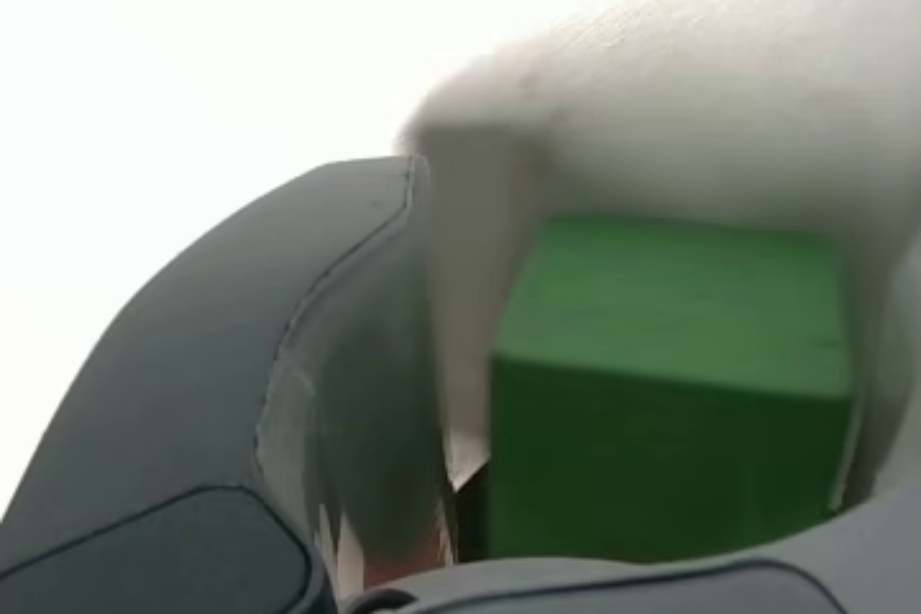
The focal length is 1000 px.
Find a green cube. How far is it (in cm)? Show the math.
Location: (674, 367)
Edges: (491, 385), (852, 399)
Apparent size = √((852 - 491)² + (399 - 385)²) = 361 px
Real size ≈ 4.0 cm
Distance = focal length × real size / apparent size = 1000 × 4.0 / 361 = 11.1 cm
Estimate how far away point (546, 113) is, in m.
0.14
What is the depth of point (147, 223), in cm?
17.3
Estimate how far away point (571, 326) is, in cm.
12.1
